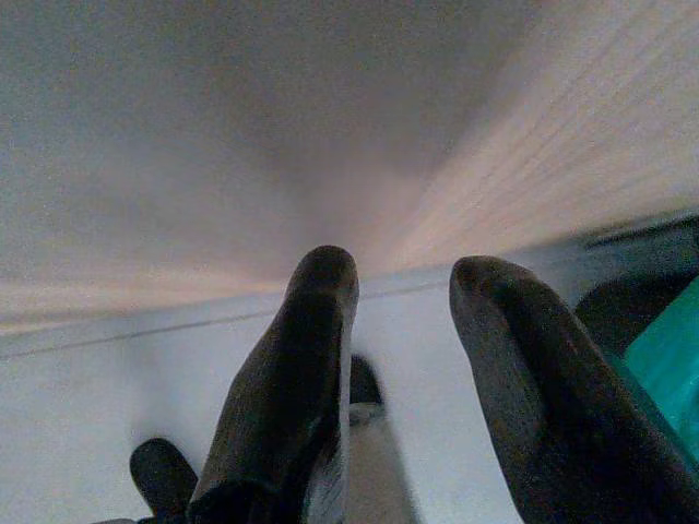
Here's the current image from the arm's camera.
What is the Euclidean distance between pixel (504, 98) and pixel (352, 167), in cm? 3.7 centimetres
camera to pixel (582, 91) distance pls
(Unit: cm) 7.8 centimetres
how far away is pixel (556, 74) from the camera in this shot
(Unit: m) 0.071 metres
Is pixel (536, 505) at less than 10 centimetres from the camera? yes
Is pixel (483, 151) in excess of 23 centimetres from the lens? no
